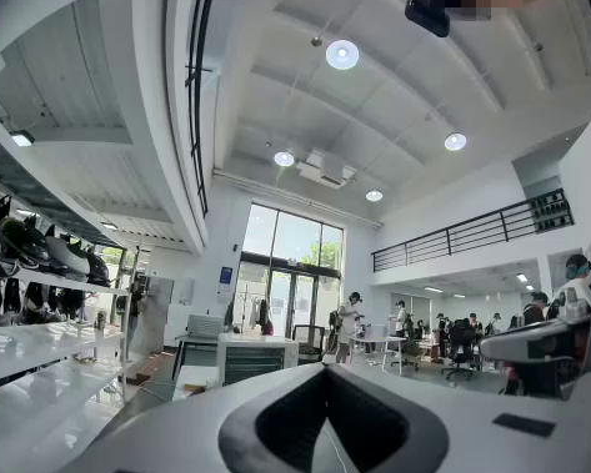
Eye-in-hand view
Query: how far away is point column 240, row 325 from the camera in this shot
Use meters.
Result: About 4.79 m
Query: Camera-wise, point column 161, row 370 or point column 210, row 300, which is closer?
Result: Point column 161, row 370
Query: How far does point column 210, row 300 sit from point column 240, row 325 in meters?
Result: About 1.06 m
Query: How far from point column 422, row 181 is point column 475, row 372 in meters?
Result: About 5.77 m
Query: Estimate the real-world distance between point column 270, row 323 and point column 161, row 370. Use meters.
Result: About 3.01 m
Query: From the camera, how far is point column 315, row 310 in meters?
Result: About 5.87 m
Query: which one is more distant point column 422, row 181 or point column 475, row 372
Result: Point column 422, row 181
Query: distance camera point column 270, row 323
Use meters.
Result: About 4.96 m
